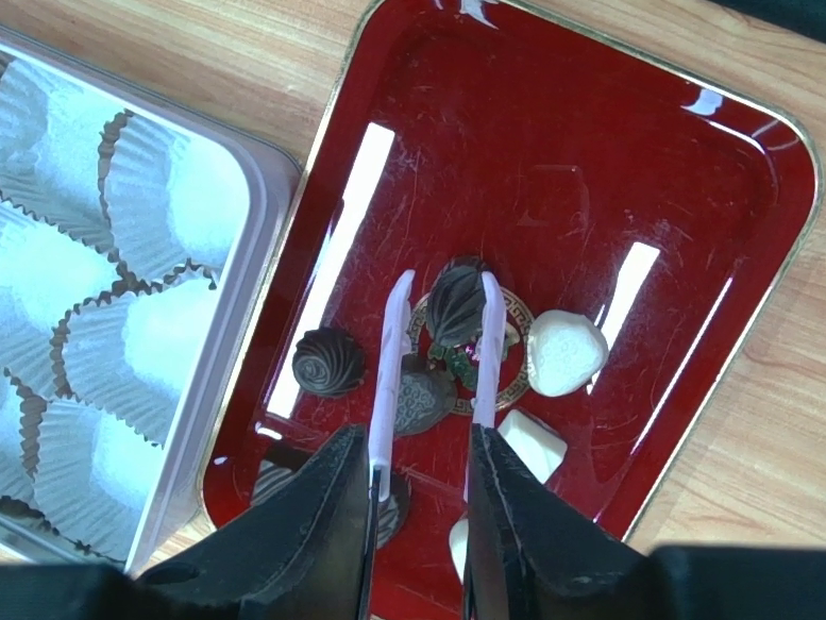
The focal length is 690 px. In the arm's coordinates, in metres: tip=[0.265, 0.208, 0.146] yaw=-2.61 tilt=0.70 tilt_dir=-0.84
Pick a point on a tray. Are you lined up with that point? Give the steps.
Tray: at (638, 155)
Going straight down, the gripper lands at: (466, 344)
Gap right in the image ≈ 0.061 m
Gap up in the image ≈ 0.070 m
Image right, in the arm's axes = (cos(yaw), sin(yaw)) = (cos(-2.61), sin(-2.61)) = (-0.862, -0.507)
Image up, in the arm's axes = (-sin(yaw), cos(yaw)) = (0.507, -0.862)
Move = gap right × image right + gap up × image up = 0.061 × (-0.862, -0.507) + 0.070 × (0.507, -0.862) = (-0.017, -0.091) m
Goal = tip + move = (0.265, 0.208) + (-0.017, -0.091) = (0.248, 0.117) m
Length of the move = √((-0.017)² + (-0.091)²) = 0.093 m
Lined up (within 0.02 m)? 0.093 ≥ 0.02, so no
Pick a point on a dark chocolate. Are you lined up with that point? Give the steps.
Dark chocolate: at (457, 303)
Going straight down, the gripper lands at: (466, 344)
Gap right in the image ≈ -0.003 m
Gap up in the image ≈ 0.017 m
Image right, in the arm's axes = (cos(yaw), sin(yaw)) = (cos(-2.61), sin(-2.61)) = (-0.862, -0.507)
Image up, in the arm's axes = (-sin(yaw), cos(yaw)) = (0.507, -0.862)
Move = gap right × image right + gap up × image up = -0.003 × (-0.862, -0.507) + 0.017 × (0.507, -0.862) = (0.011, -0.013) m
Goal = tip + move = (0.265, 0.208) + (0.011, -0.013) = (0.276, 0.195) m
Length of the move = √(0.011² + (-0.013)²) = 0.017 m
Lined up (within 0.02 m)? 0.017 < 0.02, so yes
